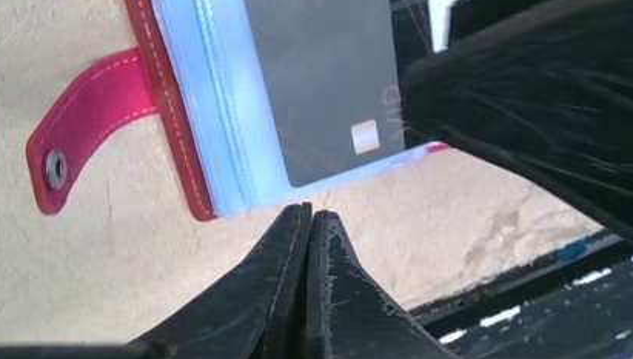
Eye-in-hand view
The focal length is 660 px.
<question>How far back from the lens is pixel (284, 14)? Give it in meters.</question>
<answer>Estimated at 0.184 m.</answer>
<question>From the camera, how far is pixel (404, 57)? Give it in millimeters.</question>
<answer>204 mm, roughly.</answer>
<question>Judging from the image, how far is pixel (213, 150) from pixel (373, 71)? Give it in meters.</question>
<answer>Roughly 0.054 m in a straight line.</answer>
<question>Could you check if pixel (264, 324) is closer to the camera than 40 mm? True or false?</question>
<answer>False</answer>
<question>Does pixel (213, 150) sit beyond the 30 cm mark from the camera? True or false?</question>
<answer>False</answer>
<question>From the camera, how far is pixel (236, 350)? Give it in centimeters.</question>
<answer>Roughly 7.6 cm.</answer>
